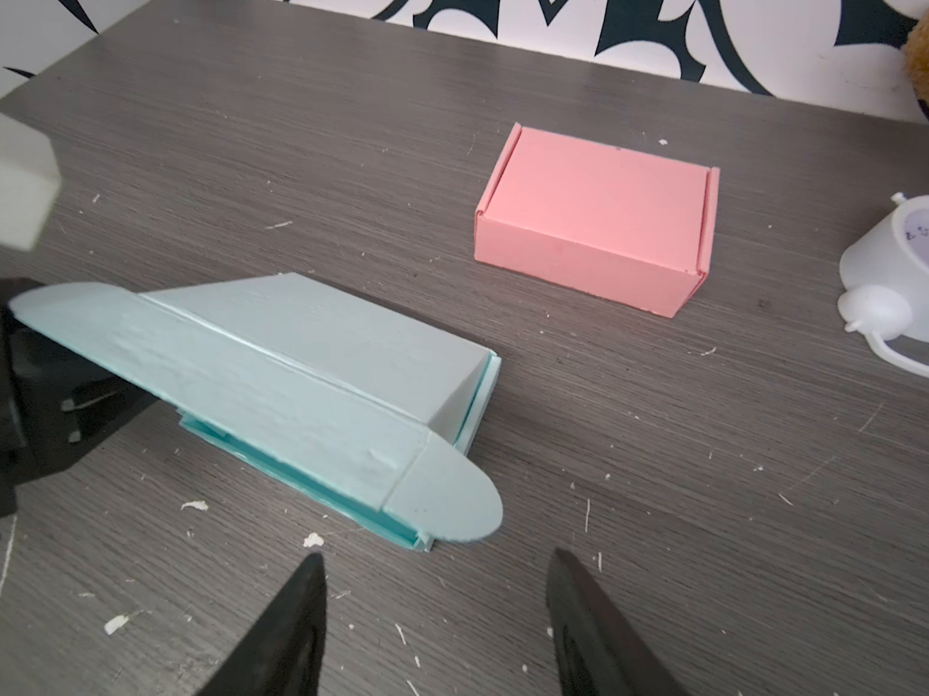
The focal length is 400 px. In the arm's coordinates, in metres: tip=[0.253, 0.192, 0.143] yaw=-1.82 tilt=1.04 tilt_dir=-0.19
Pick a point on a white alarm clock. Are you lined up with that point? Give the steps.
White alarm clock: pixel (908, 268)
Where the gripper would land if lowered vertically: (468, 597)
Error right in the image ≈ 0.275 m
Error up in the image ≈ 0.164 m
Image right, in the arm's axes = (cos(yaw), sin(yaw)) = (cos(-1.82), sin(-1.82)) = (-0.247, -0.969)
Image up, in the arm's axes = (-sin(yaw), cos(yaw)) = (0.969, -0.247)
Move = error right × image right + error up × image up = 0.275 × (-0.247, -0.969) + 0.164 × (0.969, -0.247) = (0.091, -0.307) m
Goal = tip + move = (0.253, 0.192) + (0.091, -0.307) = (0.344, -0.115) m
Length of the move = √(0.091² + (-0.307)²) = 0.320 m
Lined up (within 0.02 m)? 0.320 ≥ 0.02, so no
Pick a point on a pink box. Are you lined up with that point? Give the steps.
Pink box: pixel (596, 218)
Where the gripper would land if lowered vertically: (468, 597)
Error right in the image ≈ 0.092 m
Error up in the image ≈ 0.204 m
Image right, in the arm's axes = (cos(yaw), sin(yaw)) = (cos(-1.82), sin(-1.82)) = (-0.247, -0.969)
Image up, in the arm's axes = (-sin(yaw), cos(yaw)) = (0.969, -0.247)
Move = error right × image right + error up × image up = 0.092 × (-0.247, -0.969) + 0.204 × (0.969, -0.247) = (0.175, -0.140) m
Goal = tip + move = (0.253, 0.192) + (0.175, -0.140) = (0.428, 0.052) m
Length of the move = √(0.175² + (-0.140)²) = 0.224 m
Lined up (within 0.02 m)? 0.224 ≥ 0.02, so no
